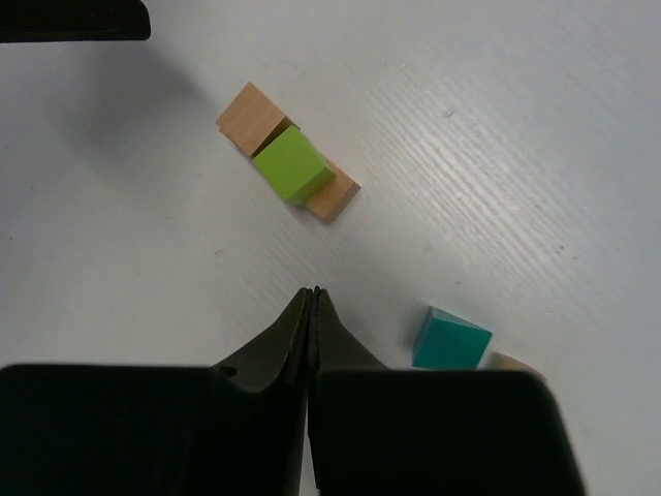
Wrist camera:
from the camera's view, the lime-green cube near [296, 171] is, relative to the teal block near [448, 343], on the left.
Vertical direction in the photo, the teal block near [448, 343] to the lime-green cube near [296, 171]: up.
